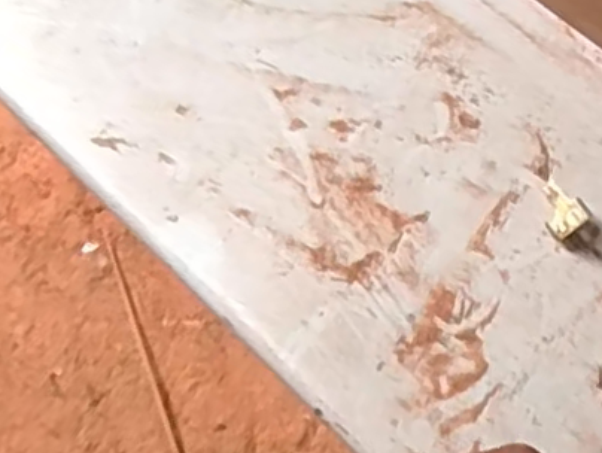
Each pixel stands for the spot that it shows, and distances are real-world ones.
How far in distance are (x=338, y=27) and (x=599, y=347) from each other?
12.42 inches

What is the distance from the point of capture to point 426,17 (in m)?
0.667

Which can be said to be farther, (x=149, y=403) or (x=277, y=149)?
(x=149, y=403)

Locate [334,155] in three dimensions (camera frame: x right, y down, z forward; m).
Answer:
(0.026, -0.054, 0.645)

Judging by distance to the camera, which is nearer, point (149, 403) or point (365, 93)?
point (365, 93)

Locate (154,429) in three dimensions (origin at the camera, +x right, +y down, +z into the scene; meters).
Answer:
(-0.210, 0.298, 1.349)

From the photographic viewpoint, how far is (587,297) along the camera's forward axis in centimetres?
58.5

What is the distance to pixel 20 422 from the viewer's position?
1372mm

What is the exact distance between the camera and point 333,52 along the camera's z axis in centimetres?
66.7

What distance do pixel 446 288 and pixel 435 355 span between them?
0.048 metres

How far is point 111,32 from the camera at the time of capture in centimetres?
69.0

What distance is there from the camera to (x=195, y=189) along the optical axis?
0.647 m

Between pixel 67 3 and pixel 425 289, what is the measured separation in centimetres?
36.4

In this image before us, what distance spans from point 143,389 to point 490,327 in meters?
0.879

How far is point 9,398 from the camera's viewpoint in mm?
1387

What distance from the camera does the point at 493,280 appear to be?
59.8 cm

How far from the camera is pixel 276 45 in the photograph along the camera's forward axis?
67.7 centimetres

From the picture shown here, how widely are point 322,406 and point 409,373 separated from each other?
0.062 meters

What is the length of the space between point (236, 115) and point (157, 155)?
6.5 centimetres

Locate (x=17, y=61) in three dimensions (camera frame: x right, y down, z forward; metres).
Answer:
(-0.214, -0.128, 0.690)
